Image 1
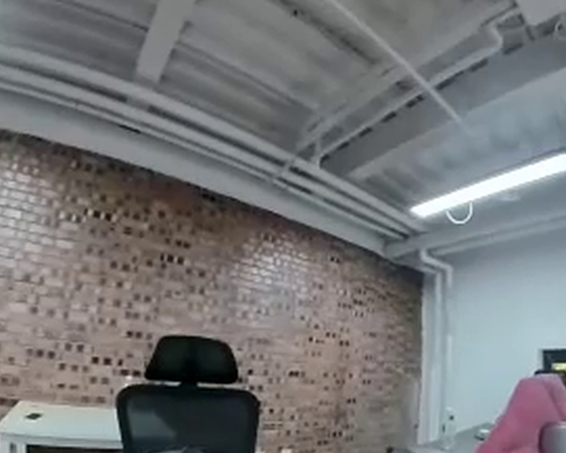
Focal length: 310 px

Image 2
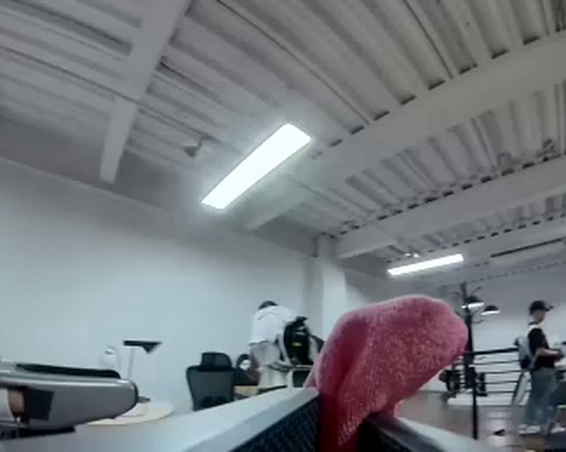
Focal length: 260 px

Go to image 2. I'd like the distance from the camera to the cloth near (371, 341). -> 0.10 metres
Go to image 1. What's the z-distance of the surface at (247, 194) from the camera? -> 2.49 metres
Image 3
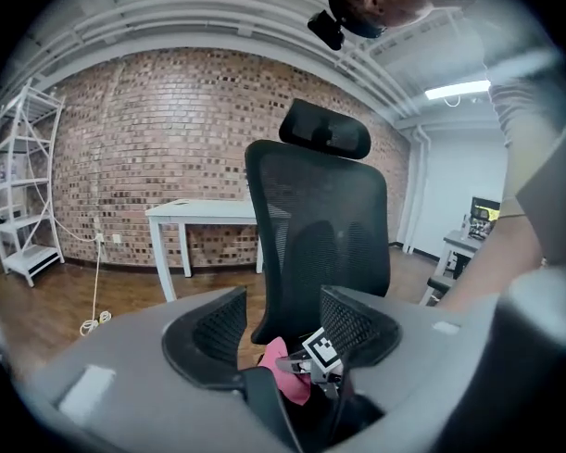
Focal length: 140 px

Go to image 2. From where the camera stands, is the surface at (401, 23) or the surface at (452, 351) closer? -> The surface at (452, 351)
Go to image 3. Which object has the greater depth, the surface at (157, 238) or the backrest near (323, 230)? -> The surface at (157, 238)
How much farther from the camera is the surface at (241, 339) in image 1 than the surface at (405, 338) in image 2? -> 2.01 metres
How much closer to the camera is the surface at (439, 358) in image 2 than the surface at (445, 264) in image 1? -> 2.99 metres
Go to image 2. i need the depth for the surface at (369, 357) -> 0.09 metres
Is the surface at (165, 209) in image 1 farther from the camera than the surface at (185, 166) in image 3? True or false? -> True
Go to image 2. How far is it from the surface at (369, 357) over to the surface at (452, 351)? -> 0.04 metres
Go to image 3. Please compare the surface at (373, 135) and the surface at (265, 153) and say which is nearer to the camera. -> The surface at (265, 153)
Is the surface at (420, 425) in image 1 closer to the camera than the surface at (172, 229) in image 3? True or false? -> False
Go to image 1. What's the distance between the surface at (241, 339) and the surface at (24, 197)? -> 1.67 metres
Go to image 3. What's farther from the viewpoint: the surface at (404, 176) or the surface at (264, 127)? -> The surface at (404, 176)
